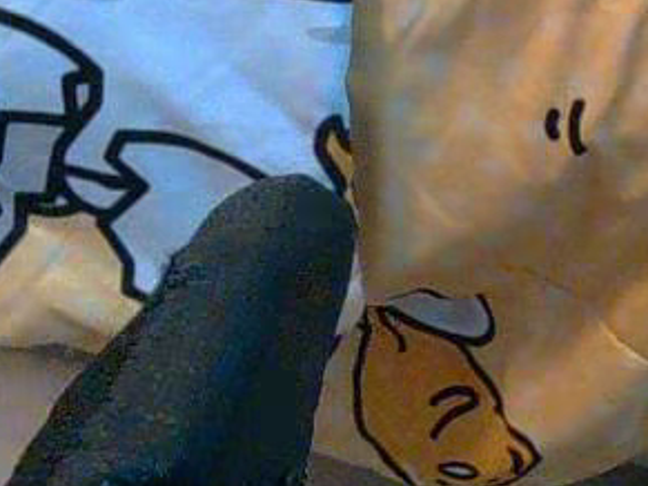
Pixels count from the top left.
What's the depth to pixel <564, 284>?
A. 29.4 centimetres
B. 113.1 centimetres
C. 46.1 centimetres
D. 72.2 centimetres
C.
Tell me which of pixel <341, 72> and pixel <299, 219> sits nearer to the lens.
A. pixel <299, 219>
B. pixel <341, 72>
A.
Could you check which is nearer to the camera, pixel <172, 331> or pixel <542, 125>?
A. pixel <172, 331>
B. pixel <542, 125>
A.
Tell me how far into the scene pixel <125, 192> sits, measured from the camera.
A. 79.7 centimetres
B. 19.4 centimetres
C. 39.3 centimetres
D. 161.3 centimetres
C.
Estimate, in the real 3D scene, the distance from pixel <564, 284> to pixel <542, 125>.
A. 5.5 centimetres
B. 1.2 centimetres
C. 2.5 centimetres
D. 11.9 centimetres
D.
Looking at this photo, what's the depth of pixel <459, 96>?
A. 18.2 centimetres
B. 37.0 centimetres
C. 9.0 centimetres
B.
